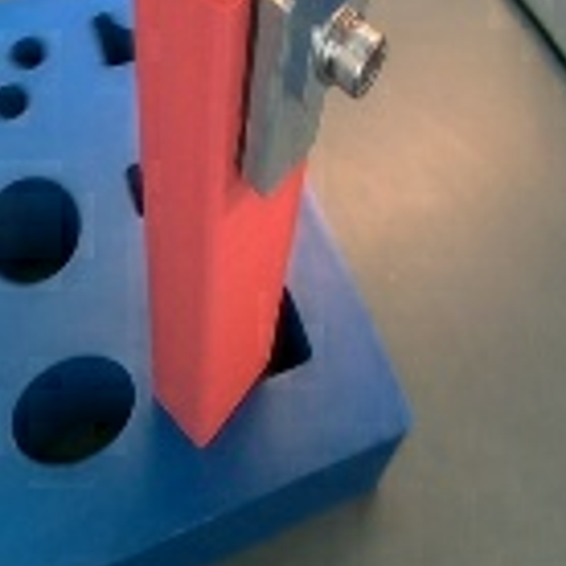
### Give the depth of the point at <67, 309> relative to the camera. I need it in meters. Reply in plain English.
From the viewpoint of this photo, the point at <67, 309> is 0.247 metres away.

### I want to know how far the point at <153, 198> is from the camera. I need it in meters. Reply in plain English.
The distance from the camera to the point at <153, 198> comes out to 0.160 metres.

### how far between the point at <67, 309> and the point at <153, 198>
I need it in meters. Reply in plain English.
A string stretched from the point at <67, 309> to the point at <153, 198> would measure 0.104 metres.

